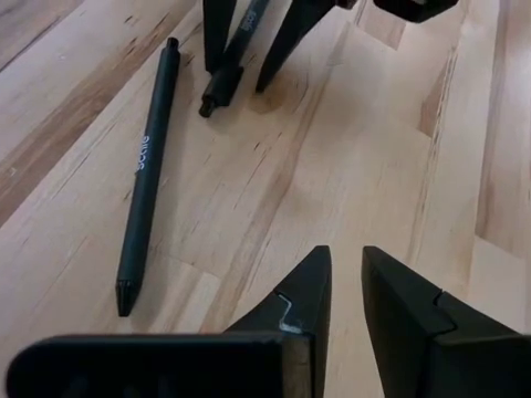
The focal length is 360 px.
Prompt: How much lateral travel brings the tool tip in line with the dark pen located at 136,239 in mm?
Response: Roughly 89 mm left.

